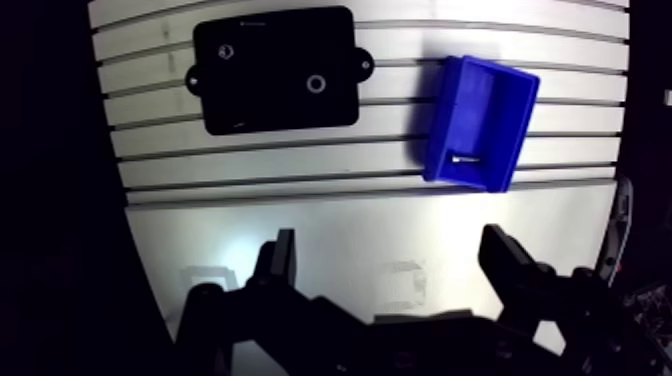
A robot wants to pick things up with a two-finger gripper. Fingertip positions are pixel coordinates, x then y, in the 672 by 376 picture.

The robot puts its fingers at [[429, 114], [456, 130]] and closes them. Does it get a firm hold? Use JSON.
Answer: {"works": true}

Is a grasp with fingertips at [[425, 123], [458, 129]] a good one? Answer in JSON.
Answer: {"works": true}

